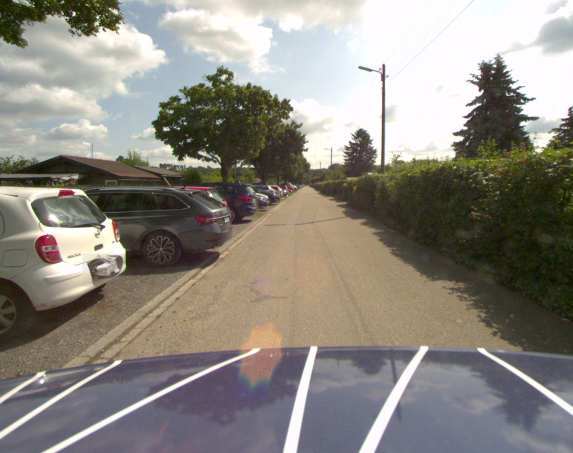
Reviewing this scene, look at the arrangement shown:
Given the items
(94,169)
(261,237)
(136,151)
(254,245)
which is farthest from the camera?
(136,151)

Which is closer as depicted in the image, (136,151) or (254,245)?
(254,245)

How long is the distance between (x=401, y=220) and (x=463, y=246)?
3685 millimetres

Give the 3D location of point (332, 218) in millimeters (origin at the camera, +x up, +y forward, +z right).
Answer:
(387, 14739, 2131)

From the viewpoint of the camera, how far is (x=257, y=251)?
27.3 ft

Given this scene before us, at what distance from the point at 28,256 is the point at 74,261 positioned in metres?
0.47

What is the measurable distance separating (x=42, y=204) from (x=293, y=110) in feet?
43.0

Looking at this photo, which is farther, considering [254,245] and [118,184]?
[118,184]

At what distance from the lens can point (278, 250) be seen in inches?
326

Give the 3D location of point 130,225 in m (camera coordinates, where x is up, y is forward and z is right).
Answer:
(0.05, 6.20, -2.77)

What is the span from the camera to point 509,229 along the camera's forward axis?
14.2 feet

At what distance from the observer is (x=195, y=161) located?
1434 centimetres

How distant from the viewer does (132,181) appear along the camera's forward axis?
19712 millimetres

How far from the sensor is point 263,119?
1626cm

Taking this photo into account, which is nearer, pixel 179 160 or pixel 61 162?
pixel 179 160

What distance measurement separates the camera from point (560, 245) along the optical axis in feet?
11.7

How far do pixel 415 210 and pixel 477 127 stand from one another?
2514 cm

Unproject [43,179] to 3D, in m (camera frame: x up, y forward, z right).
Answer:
(2.36, 16.47, -11.50)

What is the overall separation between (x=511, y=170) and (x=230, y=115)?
485 inches

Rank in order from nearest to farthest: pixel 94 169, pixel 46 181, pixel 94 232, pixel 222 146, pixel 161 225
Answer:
pixel 94 232 < pixel 161 225 < pixel 222 146 < pixel 46 181 < pixel 94 169

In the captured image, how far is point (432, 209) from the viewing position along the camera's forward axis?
7.05 meters

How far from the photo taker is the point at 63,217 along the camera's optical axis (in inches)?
181

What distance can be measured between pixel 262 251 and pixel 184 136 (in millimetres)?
7794
